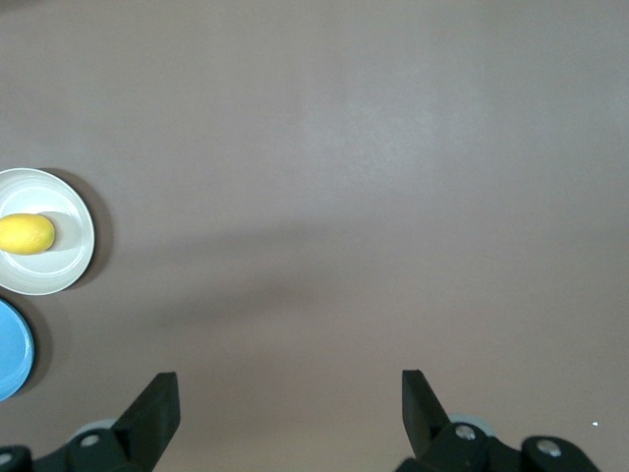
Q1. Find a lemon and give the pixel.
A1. (25, 233)

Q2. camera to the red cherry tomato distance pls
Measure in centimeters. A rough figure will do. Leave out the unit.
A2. Not found.

